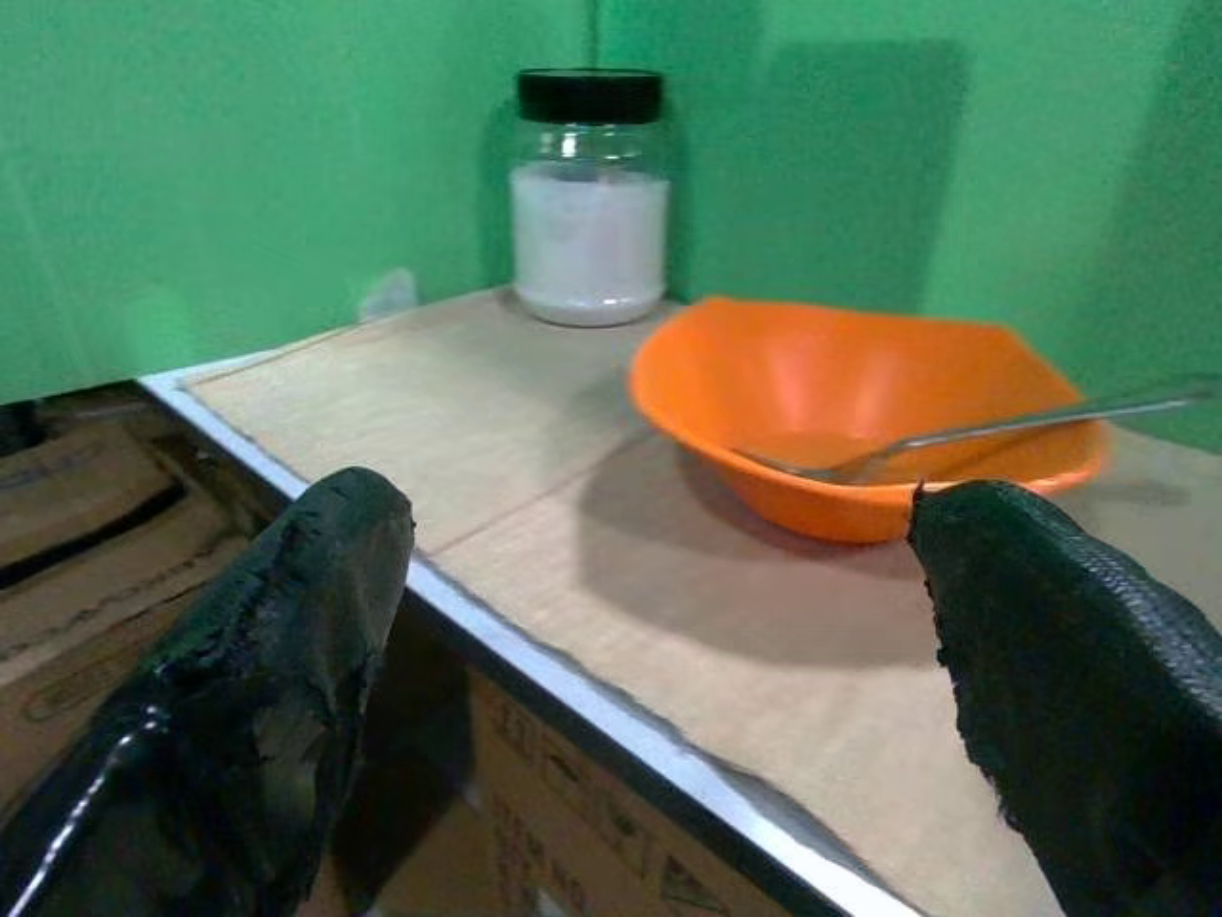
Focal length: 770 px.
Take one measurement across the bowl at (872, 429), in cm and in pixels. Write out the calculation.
Real size ≈ 16.0 cm
Edge pixels: (637, 405), (1102, 454)
Apparent size = √((1102 - 637)² + (454 - 405)²) = 468 px
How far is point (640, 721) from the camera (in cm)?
21.9
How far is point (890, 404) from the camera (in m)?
0.356
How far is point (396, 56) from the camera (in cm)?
47.3
